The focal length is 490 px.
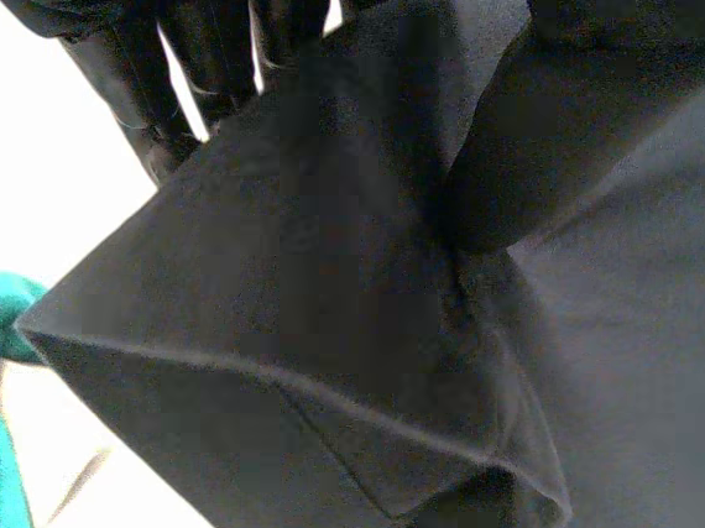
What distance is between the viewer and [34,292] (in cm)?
34.5

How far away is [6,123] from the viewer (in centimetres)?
58.3

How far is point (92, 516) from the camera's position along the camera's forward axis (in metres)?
0.272

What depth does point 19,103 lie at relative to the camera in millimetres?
587

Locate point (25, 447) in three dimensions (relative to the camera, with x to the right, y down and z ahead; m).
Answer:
(-0.187, 0.105, 0.274)

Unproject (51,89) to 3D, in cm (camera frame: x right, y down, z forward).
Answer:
(-36.9, -21.4, 60.2)

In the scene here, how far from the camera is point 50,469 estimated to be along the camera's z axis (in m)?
0.273

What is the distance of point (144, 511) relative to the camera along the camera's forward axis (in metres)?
0.265

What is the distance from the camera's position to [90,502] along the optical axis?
28.2 cm

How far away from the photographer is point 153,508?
26.5cm

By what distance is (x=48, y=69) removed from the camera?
59.9 cm
